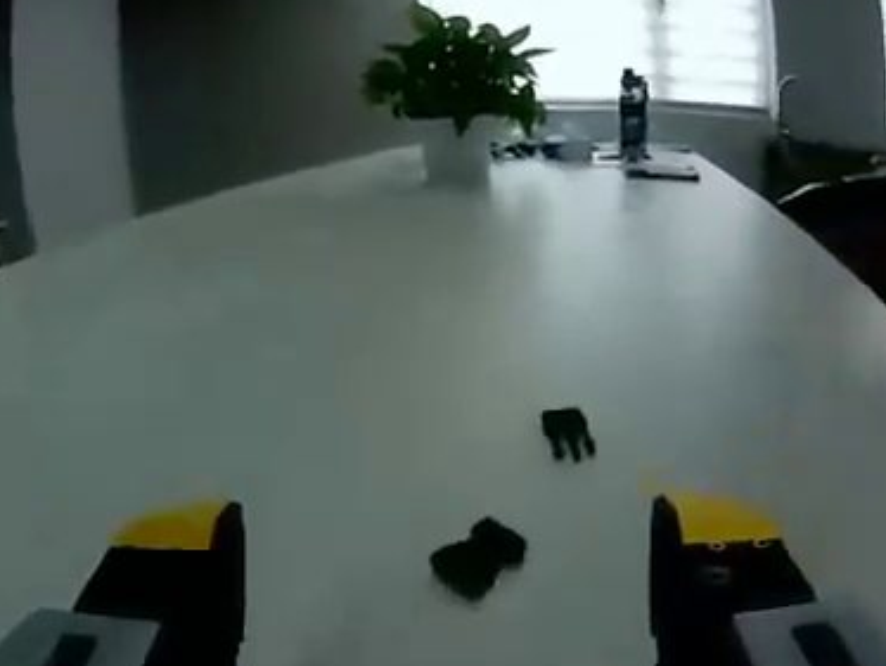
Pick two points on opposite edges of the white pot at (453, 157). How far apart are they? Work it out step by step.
Real span ≈ 13.5 cm
Edge pixels: (422, 156), (488, 152)
Span in pixels = √((488 - 422)² + (156 - 152)²) = 66 px
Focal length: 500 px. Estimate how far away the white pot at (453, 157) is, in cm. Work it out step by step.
Depth = focal length · real span / span in pixels = 500 · 13.5 / 66 = 102.3 cm
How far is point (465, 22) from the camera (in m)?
1.00
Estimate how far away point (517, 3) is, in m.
2.16
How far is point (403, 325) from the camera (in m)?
0.35
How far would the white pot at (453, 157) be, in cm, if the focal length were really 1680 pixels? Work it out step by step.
Depth = focal length · real span / span in pixels = 1680 · 13.5 / 66 = 343.6 cm
